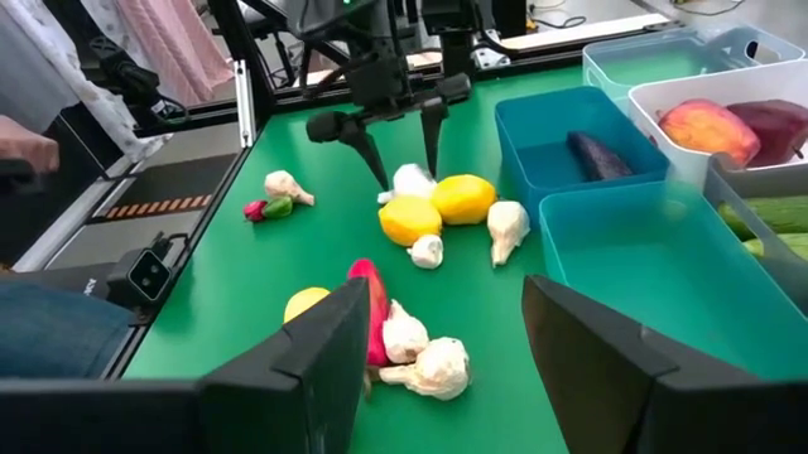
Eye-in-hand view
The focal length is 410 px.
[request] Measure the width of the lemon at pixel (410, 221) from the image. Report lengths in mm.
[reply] around 58 mm
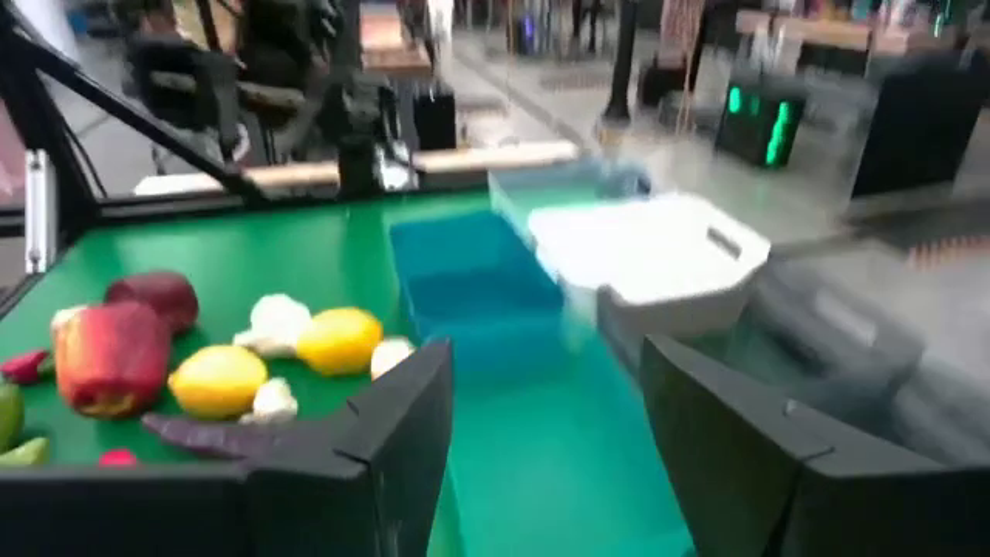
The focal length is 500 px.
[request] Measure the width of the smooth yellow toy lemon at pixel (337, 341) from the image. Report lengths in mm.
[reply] around 56 mm
